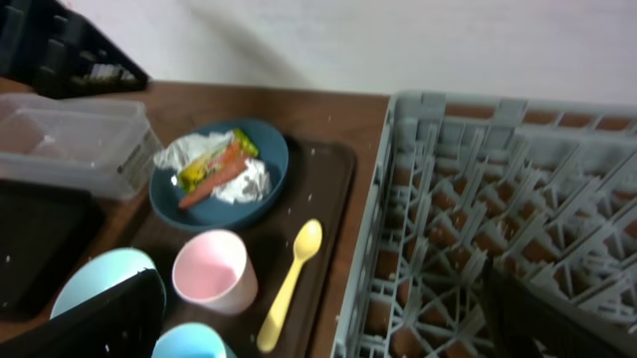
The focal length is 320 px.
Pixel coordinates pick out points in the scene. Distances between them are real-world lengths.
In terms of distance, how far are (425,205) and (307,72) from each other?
356mm

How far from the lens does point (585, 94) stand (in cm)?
48.2

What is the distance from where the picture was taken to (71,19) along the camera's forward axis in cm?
23.1

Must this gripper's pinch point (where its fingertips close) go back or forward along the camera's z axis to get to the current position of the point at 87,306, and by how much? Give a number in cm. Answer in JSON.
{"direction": "back", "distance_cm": 2.6}

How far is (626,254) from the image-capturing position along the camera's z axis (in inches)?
13.66

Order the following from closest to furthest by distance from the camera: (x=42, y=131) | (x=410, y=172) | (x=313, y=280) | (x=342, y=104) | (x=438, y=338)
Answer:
1. (x=438, y=338)
2. (x=313, y=280)
3. (x=410, y=172)
4. (x=342, y=104)
5. (x=42, y=131)

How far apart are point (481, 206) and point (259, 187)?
26.5 cm

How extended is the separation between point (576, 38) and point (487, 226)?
28.7 cm

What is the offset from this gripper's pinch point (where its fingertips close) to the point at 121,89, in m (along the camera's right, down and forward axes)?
(-0.169, -0.111, 0.185)

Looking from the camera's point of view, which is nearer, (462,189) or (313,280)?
(313,280)

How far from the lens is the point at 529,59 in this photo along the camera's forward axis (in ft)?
1.526

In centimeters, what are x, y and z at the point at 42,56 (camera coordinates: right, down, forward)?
(-20.0, -8.9, 23.4)

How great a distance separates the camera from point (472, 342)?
0.317 m

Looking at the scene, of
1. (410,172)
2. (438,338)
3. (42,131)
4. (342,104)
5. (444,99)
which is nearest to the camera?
(438,338)

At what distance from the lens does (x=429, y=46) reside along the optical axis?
1.608ft

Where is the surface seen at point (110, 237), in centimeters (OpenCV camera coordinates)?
(-29.6, 8.7, 46.4)

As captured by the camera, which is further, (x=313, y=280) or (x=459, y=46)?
(x=459, y=46)

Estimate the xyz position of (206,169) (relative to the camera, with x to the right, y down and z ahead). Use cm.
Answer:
(-16.2, -1.2, 48.1)

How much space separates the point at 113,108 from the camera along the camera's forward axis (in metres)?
0.520

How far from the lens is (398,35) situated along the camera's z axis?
1.609 ft

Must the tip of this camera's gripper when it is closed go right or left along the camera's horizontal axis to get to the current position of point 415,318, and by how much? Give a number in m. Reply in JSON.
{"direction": "right", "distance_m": 0.104}

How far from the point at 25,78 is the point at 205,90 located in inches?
17.34

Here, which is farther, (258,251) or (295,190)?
(295,190)

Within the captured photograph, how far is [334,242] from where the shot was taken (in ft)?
1.351

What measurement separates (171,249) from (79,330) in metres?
0.410

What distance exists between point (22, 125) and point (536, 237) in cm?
85.3

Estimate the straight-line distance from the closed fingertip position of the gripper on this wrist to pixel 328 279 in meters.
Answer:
0.302
